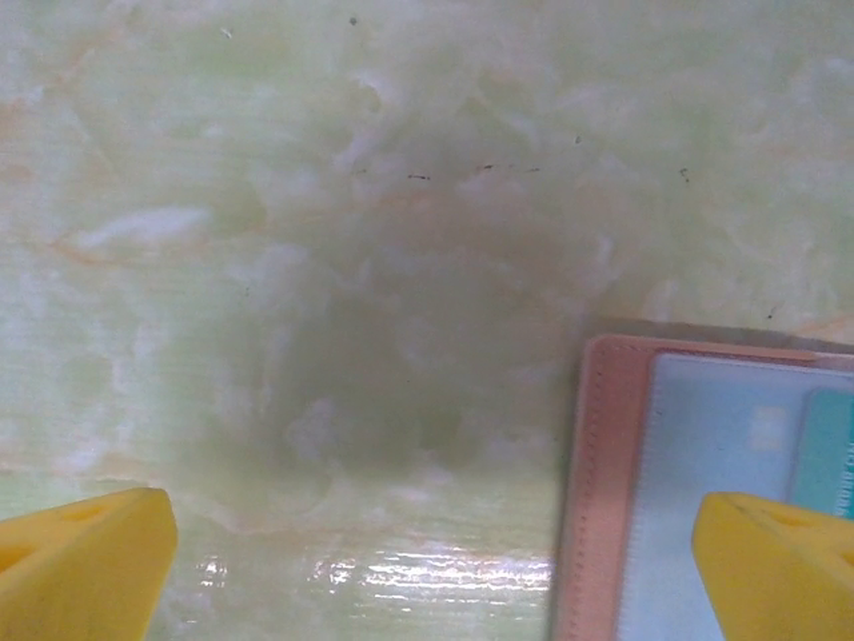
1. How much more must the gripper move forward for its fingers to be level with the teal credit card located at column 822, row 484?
3.0 centimetres
